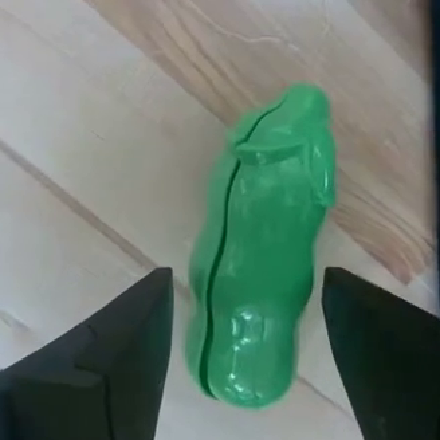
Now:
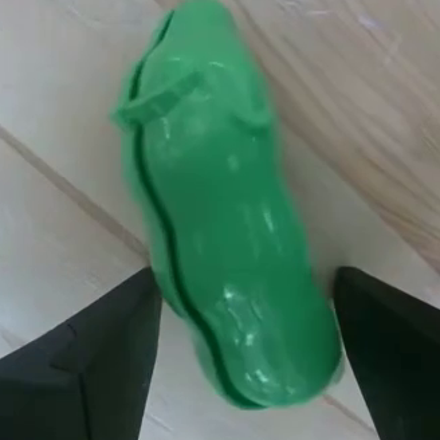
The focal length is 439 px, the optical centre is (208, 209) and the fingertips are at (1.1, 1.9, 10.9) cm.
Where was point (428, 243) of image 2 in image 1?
[358, 227]
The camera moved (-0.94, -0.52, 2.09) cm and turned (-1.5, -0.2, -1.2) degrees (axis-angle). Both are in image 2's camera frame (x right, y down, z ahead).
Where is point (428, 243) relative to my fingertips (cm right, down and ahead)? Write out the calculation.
In image 1: (358, 227)
Lens distortion: small
Without the rotation = (358, 227) rotated by (1.5, 0.2, 1.2) degrees = (359, 219)
Disparity in x = 359 - 428 = -69 px
Pixels from centre = 359 - 208 = 151 px
Depth = (focal length · move right - pixels from centre · move ahead) / disparity = (439 · (-0.94) - 151 · 2.09) / (-69) = (-412.66 - 315.59) / (-69) = -728.25 / (-69) = 10.6 cm
Right of the camera = (x - centre x) · depth / focal length = (428 - 208) · 10.6 / 439 = 5.3 cm
Down from the camera = (y - centre y) · depth / focal length = (243 - 209) · 10.6 / 439 = 0.8 cm
From the fingertips = (right, down, depth) - fingertips = (5.3, 0.8, 10.6) - (1.1, 1.9, 10.9) = (4.2, -1.1, -0.3) cm
Would the fingertips close on that exact spot? maybe
